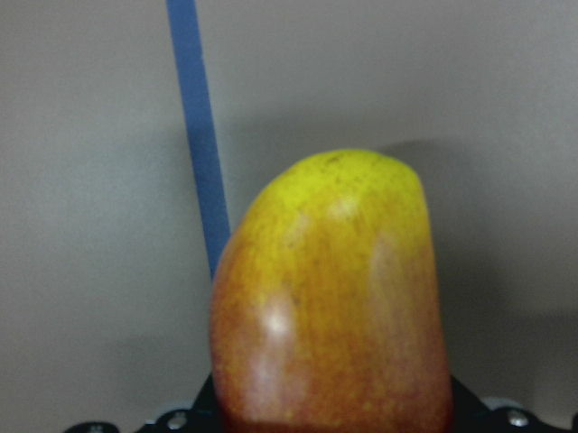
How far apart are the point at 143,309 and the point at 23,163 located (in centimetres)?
7.0

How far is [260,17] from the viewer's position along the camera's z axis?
13.2cm

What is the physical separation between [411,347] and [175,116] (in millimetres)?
103

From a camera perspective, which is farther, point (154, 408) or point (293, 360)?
point (154, 408)

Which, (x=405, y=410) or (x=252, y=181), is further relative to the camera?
(x=252, y=181)

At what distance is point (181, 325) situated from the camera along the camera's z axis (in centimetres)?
15.3

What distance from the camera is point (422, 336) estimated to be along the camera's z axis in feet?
0.349

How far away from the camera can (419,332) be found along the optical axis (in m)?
0.105

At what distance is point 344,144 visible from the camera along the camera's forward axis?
13.5 cm

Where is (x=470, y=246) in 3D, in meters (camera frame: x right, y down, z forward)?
(0.056, 0.009, 0.132)

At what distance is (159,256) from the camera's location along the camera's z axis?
15.1 cm

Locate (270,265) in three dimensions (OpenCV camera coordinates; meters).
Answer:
(-0.005, 0.011, 0.098)

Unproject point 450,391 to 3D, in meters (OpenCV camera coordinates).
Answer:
(0.044, 0.048, 0.116)

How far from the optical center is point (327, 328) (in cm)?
9.4

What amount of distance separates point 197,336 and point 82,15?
0.118m

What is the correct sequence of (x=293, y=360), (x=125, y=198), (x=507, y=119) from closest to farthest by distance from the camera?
(x=293, y=360) → (x=507, y=119) → (x=125, y=198)

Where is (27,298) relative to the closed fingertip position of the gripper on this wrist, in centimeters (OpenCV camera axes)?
(-11.5, -2.6, 0.3)

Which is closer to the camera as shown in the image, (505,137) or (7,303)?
(505,137)

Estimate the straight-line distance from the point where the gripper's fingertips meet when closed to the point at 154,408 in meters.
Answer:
0.067

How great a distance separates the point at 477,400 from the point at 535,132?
79 mm

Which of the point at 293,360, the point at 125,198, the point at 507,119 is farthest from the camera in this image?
the point at 125,198

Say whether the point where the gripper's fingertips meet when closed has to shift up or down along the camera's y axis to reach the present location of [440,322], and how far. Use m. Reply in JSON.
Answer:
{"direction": "up", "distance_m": 0.025}

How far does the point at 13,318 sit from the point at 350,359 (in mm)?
143

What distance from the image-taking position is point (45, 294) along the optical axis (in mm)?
161

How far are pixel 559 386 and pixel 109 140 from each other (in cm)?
17.1

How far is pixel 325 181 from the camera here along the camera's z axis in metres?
0.103

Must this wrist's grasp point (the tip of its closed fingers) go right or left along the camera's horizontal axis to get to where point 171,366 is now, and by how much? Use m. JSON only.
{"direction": "left", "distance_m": 0.057}
